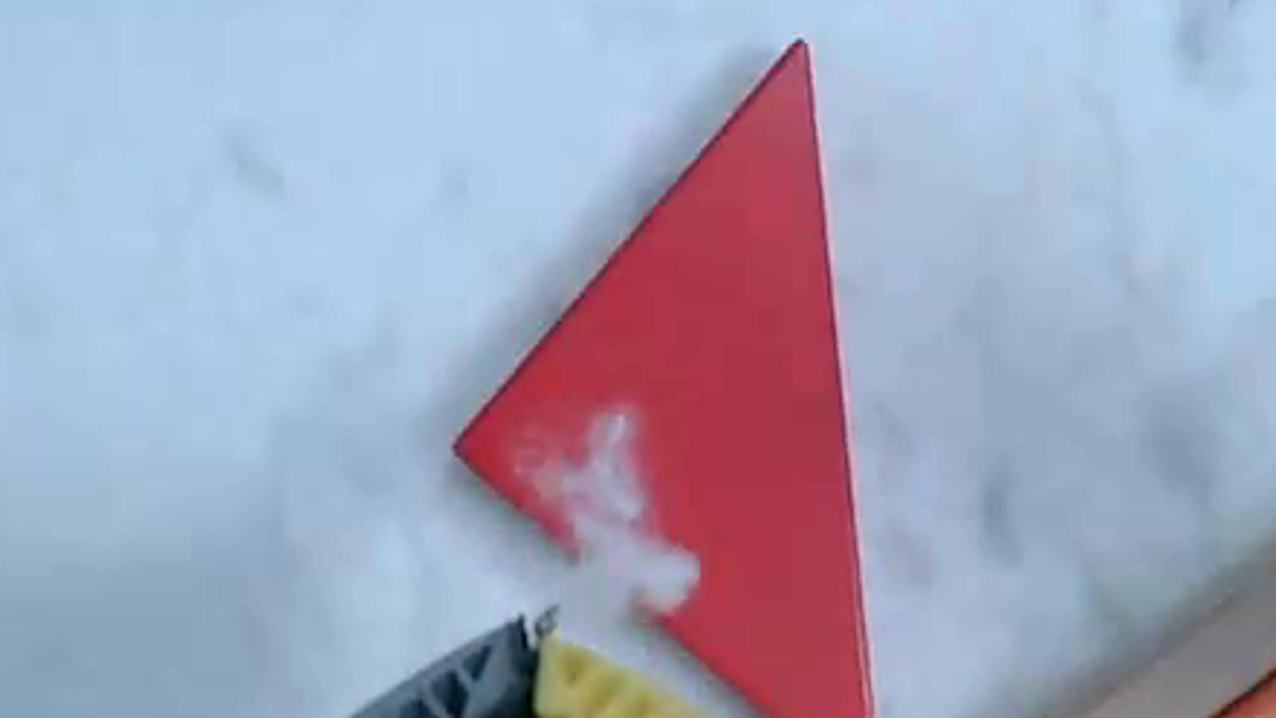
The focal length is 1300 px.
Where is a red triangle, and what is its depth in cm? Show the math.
Position in the image: (713, 441)
Edge pixels: (462, 458), (844, 420)
Size in the image = √((844 − 462)² + (458 − 420)²) = 384 px
Actual size ≈ 4.9 cm
Depth = focal length × actual size / size in the image = 1300 × 4.9 / 384 = 16.6 cm
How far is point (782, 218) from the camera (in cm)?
16.8
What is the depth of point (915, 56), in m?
0.175
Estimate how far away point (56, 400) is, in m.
0.171
